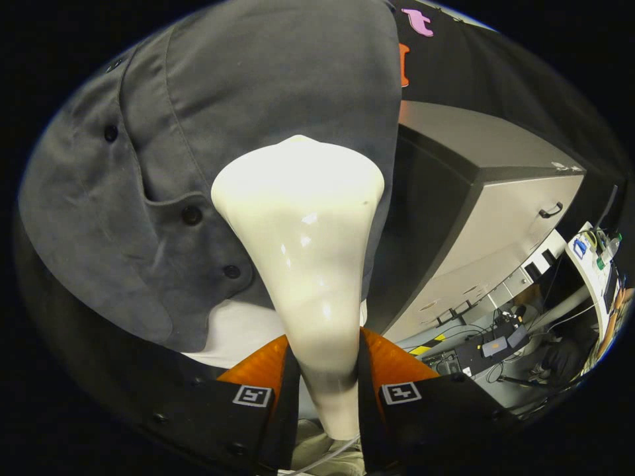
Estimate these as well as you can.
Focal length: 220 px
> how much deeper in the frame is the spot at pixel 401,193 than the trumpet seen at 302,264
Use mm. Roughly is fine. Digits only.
92
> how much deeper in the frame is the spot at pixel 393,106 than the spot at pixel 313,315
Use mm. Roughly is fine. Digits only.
28
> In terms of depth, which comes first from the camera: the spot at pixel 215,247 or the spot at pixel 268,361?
spot at pixel 268,361
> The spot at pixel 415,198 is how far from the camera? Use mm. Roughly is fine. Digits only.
186
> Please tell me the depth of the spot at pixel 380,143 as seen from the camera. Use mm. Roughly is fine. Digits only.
159
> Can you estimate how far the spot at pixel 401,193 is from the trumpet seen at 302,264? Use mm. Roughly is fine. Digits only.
147
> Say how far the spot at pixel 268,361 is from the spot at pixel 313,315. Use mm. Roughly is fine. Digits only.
40
